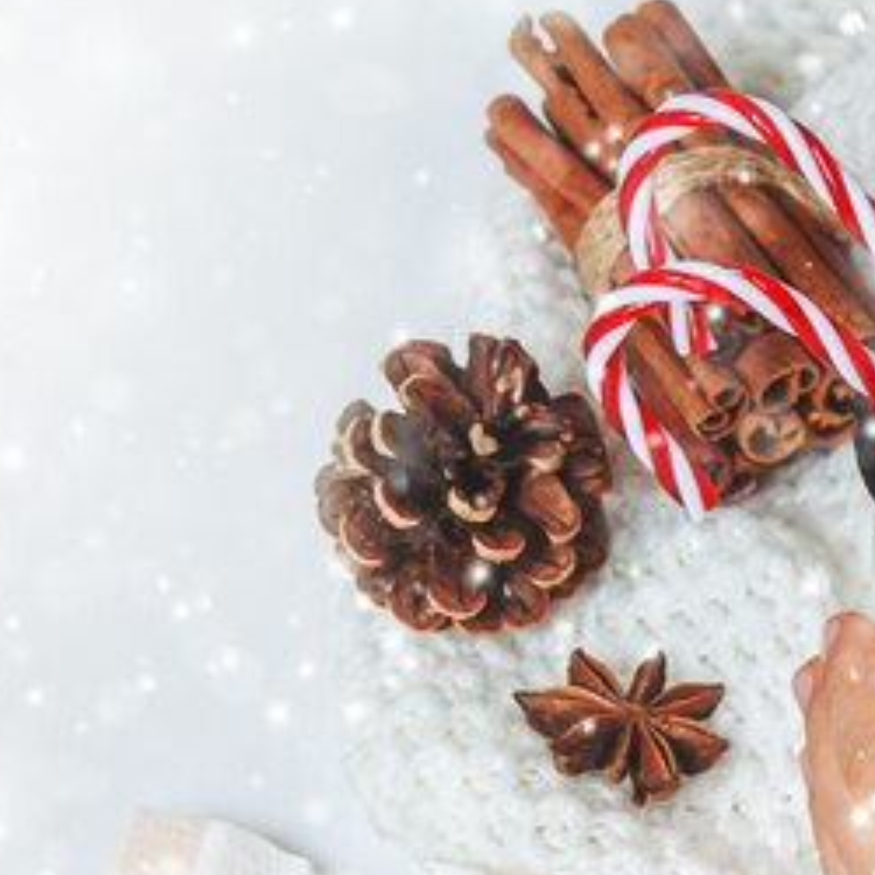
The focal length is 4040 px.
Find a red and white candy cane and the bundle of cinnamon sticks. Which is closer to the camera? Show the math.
Red and white candy cane: pixel (852, 218), depth ~ 60.0 cm
Bundle of cinnamon sticks: pixel (701, 222), depth ~ 67.8 cm
Depths: 60.0 < 67.8
Closer: red and white candy cane
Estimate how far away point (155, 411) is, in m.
0.709
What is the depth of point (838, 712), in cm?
60.5
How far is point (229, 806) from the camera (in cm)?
64.6
